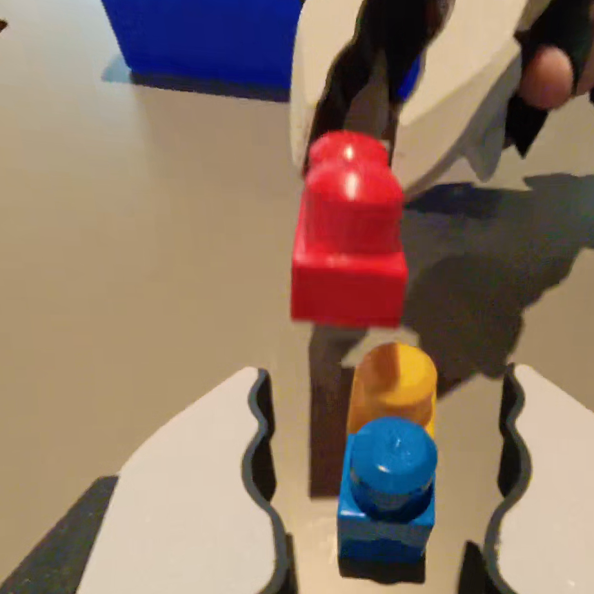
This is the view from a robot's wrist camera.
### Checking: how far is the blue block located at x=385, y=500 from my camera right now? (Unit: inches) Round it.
Roughly 6 inches from the viewpoint.

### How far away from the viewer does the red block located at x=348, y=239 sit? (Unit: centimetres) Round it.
The red block located at x=348, y=239 sits about 14 centimetres away.

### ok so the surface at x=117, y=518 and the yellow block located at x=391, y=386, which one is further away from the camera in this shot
the yellow block located at x=391, y=386

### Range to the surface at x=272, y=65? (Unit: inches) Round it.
The surface at x=272, y=65 sits about 17 inches away.

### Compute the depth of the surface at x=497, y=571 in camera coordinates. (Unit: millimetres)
Somewhere near 63 millimetres.

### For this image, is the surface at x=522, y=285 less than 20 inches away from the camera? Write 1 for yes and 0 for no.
1

